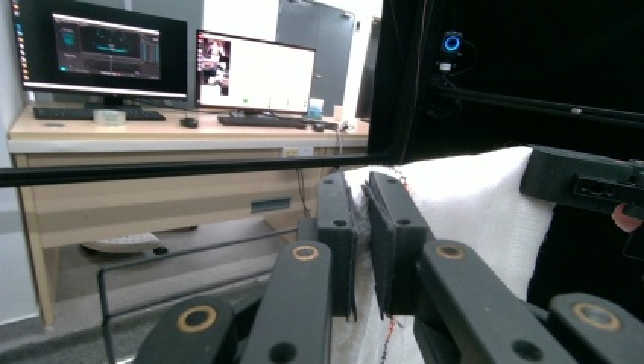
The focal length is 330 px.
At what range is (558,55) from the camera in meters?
1.098

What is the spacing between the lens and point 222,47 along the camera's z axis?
5.115ft

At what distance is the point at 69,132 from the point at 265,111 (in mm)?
909

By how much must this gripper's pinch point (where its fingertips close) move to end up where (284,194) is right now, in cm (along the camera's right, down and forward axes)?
(-20.0, 5.7, 154.7)

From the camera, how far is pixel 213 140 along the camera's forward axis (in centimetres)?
131.6

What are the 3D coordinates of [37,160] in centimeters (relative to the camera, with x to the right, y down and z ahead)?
(-90.3, -7.0, 103.4)

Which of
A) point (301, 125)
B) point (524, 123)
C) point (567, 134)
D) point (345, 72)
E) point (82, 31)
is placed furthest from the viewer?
point (345, 72)

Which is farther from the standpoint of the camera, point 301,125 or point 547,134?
point 301,125

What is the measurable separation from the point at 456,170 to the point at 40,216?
55.68 inches

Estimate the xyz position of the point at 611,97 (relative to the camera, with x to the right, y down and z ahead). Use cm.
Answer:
(86.8, -25.4, 98.4)

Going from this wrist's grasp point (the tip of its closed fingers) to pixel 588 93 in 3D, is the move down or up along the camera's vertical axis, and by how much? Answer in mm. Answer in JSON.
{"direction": "up", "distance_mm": 288}

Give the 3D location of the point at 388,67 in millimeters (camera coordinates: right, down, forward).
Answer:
(272, -479, 1371)

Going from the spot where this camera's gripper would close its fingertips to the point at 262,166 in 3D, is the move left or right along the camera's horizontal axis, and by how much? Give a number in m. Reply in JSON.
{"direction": "left", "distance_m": 0.219}

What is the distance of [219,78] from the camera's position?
5.271 feet

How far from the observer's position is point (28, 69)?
1.253 meters

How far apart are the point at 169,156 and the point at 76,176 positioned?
421mm

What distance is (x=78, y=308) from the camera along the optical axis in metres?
1.324

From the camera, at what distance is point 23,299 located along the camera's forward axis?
1.133 m

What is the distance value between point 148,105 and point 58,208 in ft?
2.182

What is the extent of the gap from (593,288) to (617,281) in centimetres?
7.4

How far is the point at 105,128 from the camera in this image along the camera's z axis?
117.8cm

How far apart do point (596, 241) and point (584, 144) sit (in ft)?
1.010

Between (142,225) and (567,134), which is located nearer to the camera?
(567,134)

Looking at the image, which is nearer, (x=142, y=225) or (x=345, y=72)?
(x=142, y=225)

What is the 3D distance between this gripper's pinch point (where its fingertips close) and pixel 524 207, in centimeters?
11.3

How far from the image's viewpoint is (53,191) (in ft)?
3.666

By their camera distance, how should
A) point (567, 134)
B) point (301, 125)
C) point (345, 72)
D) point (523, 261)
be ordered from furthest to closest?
point (345, 72) > point (301, 125) > point (567, 134) > point (523, 261)
